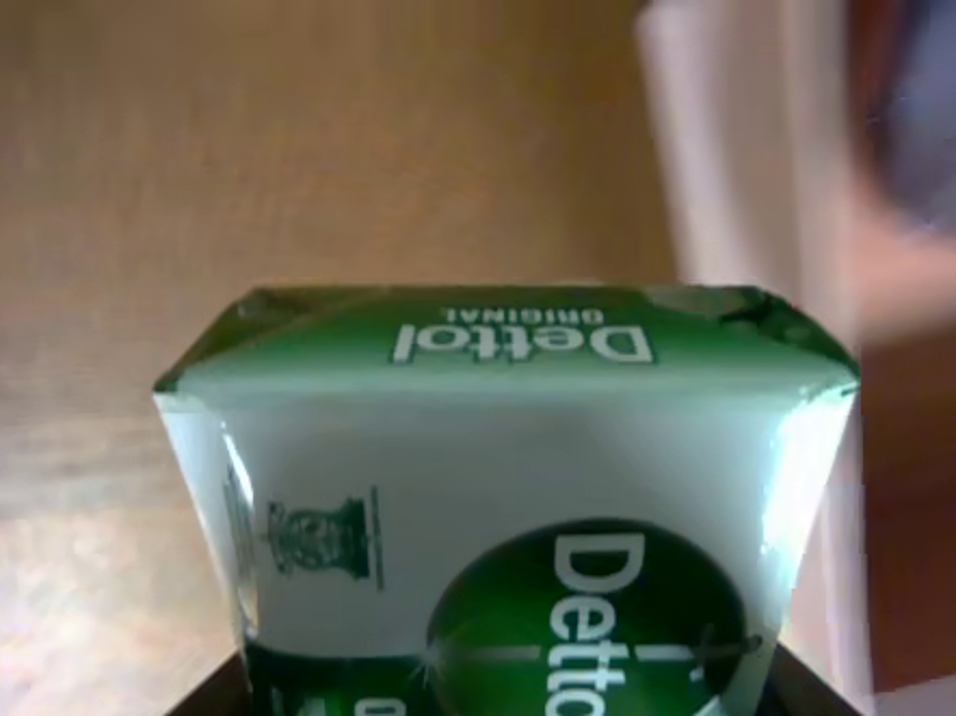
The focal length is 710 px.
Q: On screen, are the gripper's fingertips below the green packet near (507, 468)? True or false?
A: true
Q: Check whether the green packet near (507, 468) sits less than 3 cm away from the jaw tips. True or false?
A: false
